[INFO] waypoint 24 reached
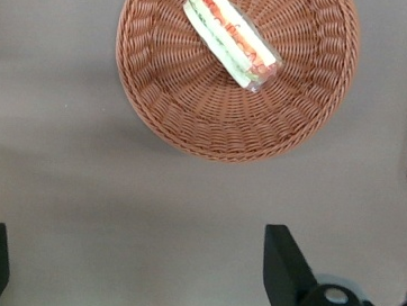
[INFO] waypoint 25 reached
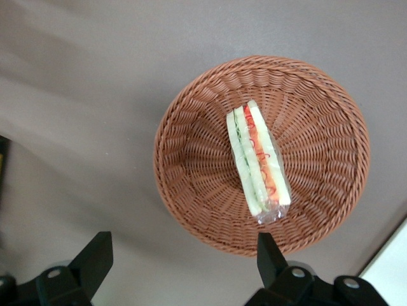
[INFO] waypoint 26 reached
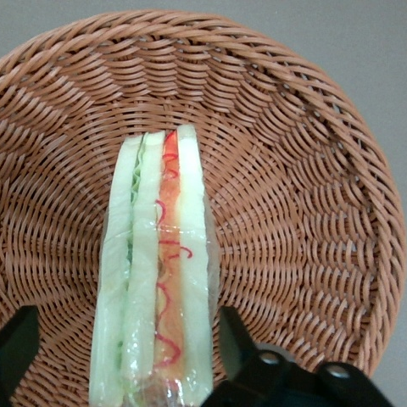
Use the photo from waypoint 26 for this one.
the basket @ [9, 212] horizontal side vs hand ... Left.
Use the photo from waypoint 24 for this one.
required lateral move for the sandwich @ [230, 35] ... Right.
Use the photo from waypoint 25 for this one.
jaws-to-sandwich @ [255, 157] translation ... 7.5 cm right, then 2.8 cm up, then 14.5 cm forward.
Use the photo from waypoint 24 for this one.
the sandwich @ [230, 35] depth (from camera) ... 49.1 cm.
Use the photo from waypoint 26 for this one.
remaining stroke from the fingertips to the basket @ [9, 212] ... 7.9 cm.
